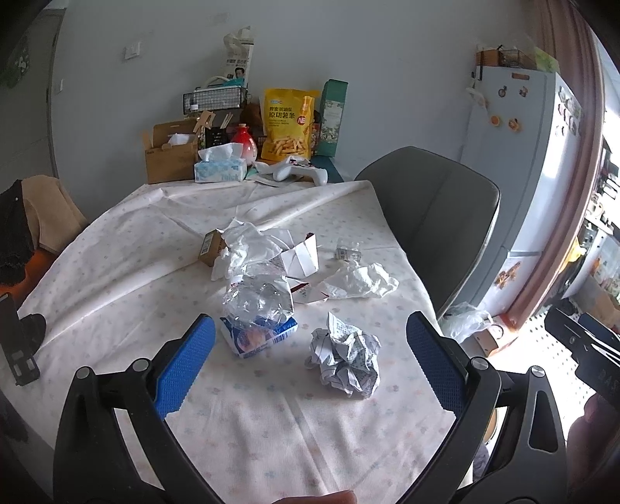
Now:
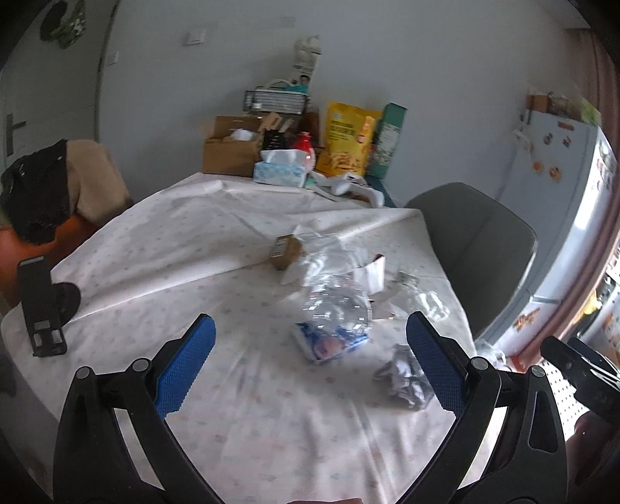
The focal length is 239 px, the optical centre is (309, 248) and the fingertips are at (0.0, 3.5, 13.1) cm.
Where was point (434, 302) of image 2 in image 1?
[378, 275]
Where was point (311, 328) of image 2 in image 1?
[231, 321]
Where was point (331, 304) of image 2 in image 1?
[252, 293]
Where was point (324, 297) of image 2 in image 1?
[243, 288]
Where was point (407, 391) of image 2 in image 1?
[338, 380]
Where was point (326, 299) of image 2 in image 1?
[246, 290]
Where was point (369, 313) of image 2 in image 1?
[291, 298]
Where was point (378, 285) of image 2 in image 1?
[313, 266]
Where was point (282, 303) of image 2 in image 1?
[212, 299]
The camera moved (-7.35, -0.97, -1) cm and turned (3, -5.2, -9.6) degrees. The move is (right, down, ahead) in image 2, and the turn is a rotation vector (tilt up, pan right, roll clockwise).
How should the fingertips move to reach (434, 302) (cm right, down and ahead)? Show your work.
Match in image 1: (378, 275)
Lens distortion: too large to triangulate
Depth by eye ≈ 31.7 cm
Right of the camera ≈ 18.7 cm
Down from the camera ≈ 8.1 cm
From the fingertips = (right, down, depth) - fingertips = (18.7, 8.1, 31.7) - (0.0, 3.5, 13.1) = (18.7, 4.6, 18.6) cm
Between the fingers? no
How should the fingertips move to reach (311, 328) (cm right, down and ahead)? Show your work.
Match in image 1: (231, 321)
Lens distortion: too large to triangulate
Depth by eye ≈ 24.4 cm
Right of the camera ≈ 0.2 cm
Down from the camera ≈ 8.4 cm
From the fingertips = (right, down, depth) - fingertips = (0.2, 8.4, 24.4) - (0.0, 3.5, 13.1) = (0.2, 4.9, 11.3) cm
Between the fingers? no
